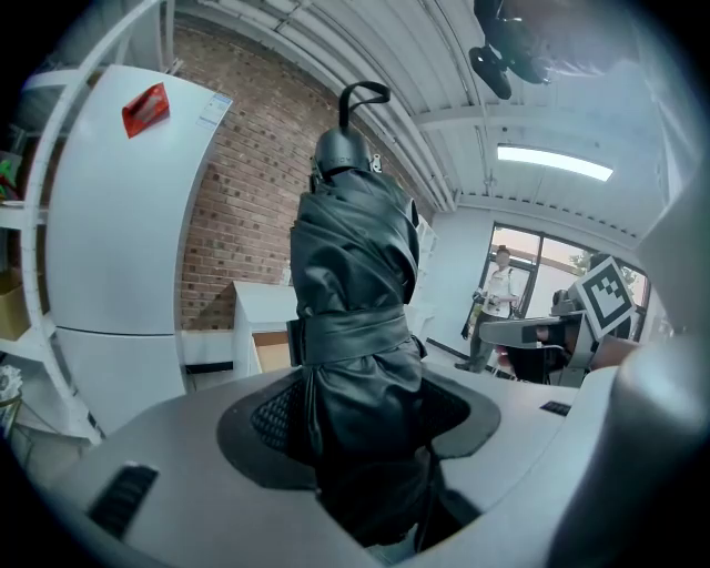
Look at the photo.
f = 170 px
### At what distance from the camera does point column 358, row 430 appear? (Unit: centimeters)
6.6 centimeters

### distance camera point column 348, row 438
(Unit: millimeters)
66 millimeters

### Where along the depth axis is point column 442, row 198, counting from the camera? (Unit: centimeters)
246.2 centimeters

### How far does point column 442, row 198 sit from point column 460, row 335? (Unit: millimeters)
2383 millimeters

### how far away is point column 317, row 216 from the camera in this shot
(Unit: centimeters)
8.3 centimeters

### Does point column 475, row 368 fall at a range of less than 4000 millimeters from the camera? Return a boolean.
true

